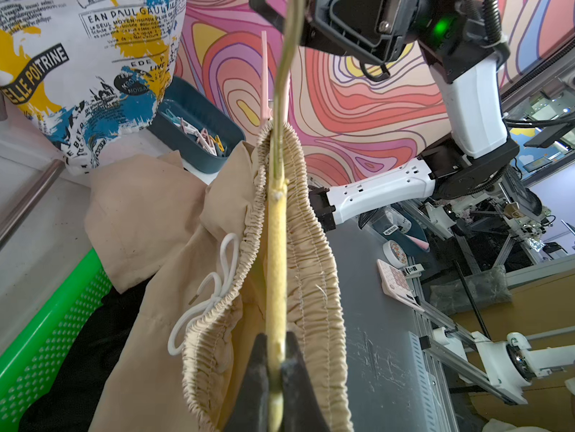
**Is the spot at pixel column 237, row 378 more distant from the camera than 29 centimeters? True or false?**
false

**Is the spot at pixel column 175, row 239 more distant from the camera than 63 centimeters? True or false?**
false

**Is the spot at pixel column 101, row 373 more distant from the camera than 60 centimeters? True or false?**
false

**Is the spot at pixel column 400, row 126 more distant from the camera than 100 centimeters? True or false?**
false

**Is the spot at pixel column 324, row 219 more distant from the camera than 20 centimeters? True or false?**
true

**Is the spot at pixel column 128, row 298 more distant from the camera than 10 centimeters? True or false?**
true

